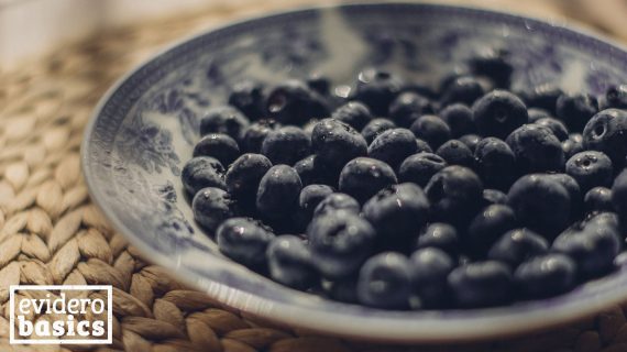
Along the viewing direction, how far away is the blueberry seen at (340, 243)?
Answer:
It's 19.2 cm away.
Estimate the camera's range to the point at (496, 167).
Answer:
That's 21.5 cm.
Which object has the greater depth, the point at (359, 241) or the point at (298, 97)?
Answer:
That's the point at (298, 97).
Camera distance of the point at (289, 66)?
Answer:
It's 28.0 cm away.
